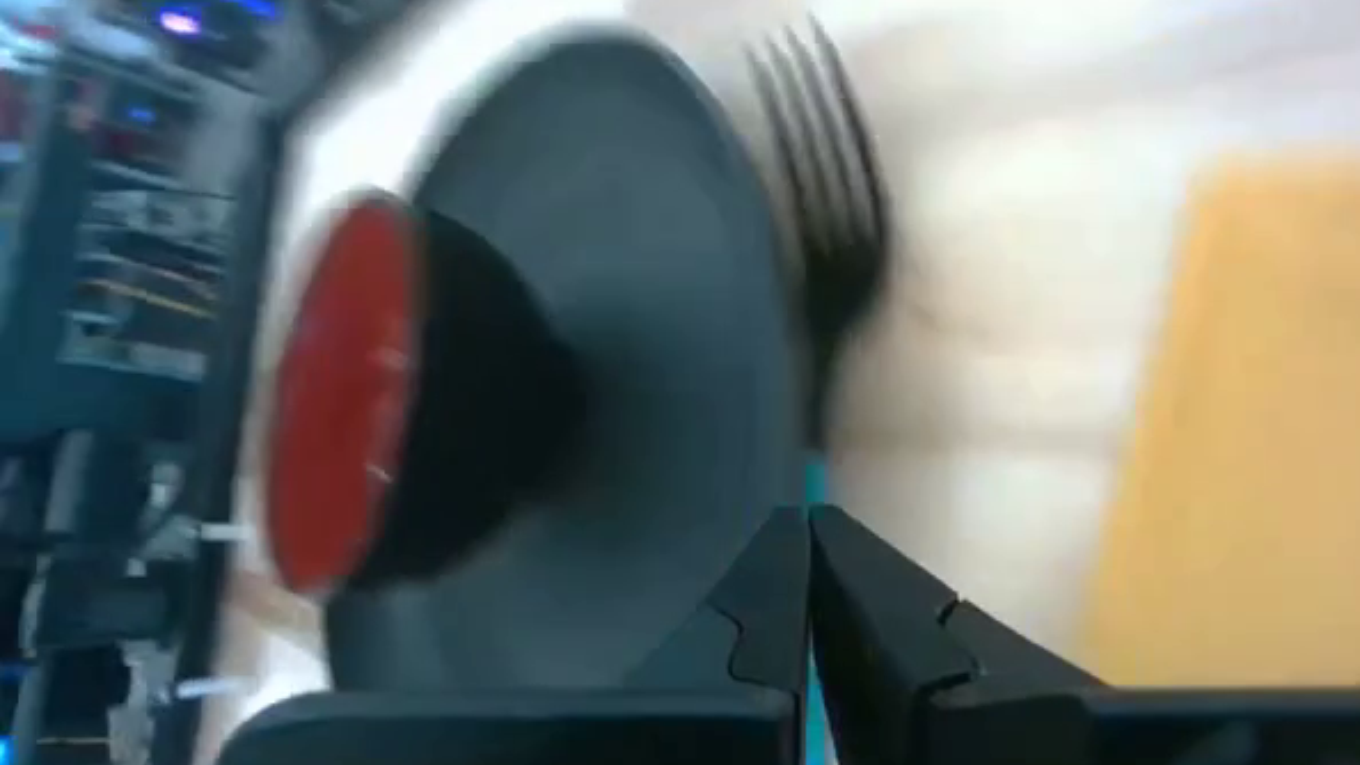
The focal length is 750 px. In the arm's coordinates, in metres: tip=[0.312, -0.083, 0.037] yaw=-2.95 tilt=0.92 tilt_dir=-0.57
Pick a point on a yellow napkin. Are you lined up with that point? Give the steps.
Yellow napkin: pixel (1278, 580)
Where the gripper would land, going straight down: (971, 543)
Offset right in the image: about 0.052 m
Offset up in the image: about -0.007 m
Image right, in the arm's axes = (cos(yaw), sin(yaw)) = (cos(-2.95), sin(-2.95)) = (-0.982, -0.190)
Image up, in the arm's axes = (-sin(yaw), cos(yaw)) = (0.190, -0.982)
Move = offset right * image right + offset up * image up = 0.052 * (-0.982, -0.190) + (-0.007) * (0.190, -0.982) = (-0.052, -0.003) m
New position = tip + move = (0.312, -0.083) + (-0.052, -0.003) = (0.260, -0.086) m
Length of the move = sqrt((-0.052)^2 + (-0.003)^2) = 0.052 m
Lined up (within 0.02 m)? 0.052 >= 0.02, so no
